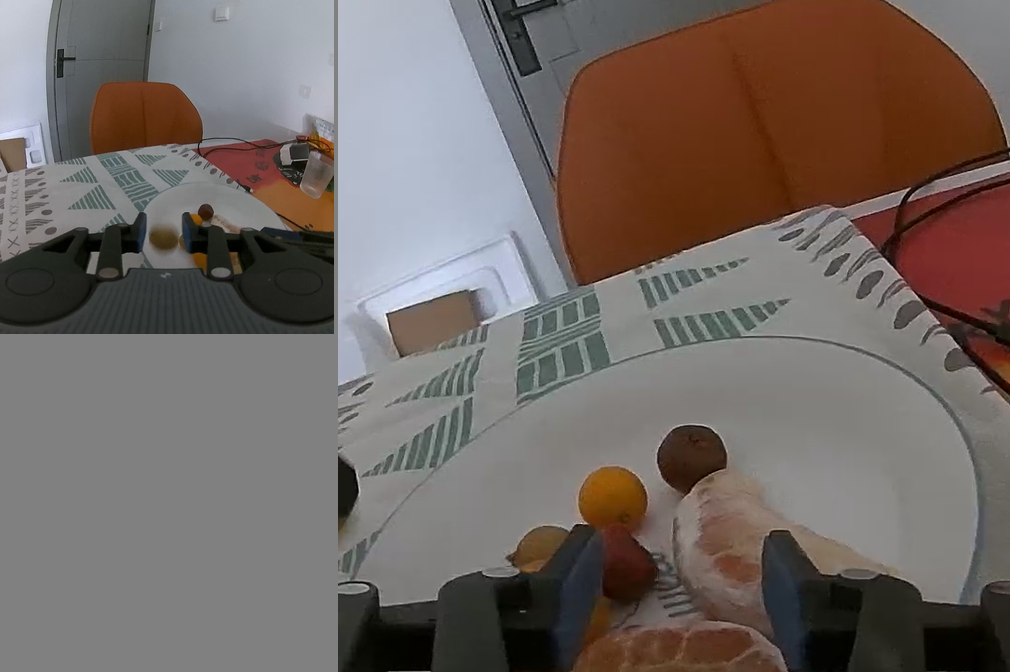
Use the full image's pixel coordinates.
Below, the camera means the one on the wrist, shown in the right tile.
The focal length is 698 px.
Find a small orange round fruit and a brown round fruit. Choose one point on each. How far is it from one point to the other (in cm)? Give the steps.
Small orange round fruit: pixel (613, 495), depth ≈ 23.8 cm
Brown round fruit: pixel (692, 458), depth ≈ 24.9 cm
Offset in the image plane ≈ 3.0 cm
Depth offset = 24.9 - 23.8 = 1.1 cm
Distance = sqrt(offset in the image plane^2 + depth offset^2) = sqrt(3.0^2 + 1.1^2) = 3.2 cm
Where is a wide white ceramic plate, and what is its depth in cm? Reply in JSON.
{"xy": [892, 433], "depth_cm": 20.9}
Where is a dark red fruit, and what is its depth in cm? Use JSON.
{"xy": [626, 565], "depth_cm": 20.8}
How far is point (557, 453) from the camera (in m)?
0.276
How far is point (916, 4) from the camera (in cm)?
116.8
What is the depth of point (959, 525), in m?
0.161
